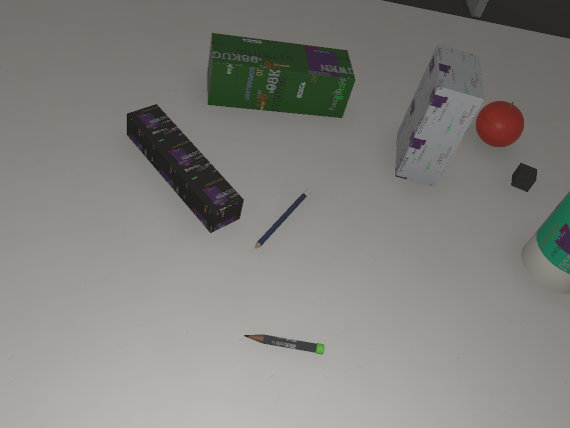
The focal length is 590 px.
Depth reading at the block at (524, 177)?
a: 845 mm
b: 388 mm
a
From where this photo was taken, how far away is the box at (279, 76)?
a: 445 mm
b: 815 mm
b
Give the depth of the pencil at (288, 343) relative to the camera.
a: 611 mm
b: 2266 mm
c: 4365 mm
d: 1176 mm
a
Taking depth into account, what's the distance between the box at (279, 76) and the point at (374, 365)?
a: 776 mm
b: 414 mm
b
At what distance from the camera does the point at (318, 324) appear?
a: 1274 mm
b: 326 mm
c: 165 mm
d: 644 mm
d
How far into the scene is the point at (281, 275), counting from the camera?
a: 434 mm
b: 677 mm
b
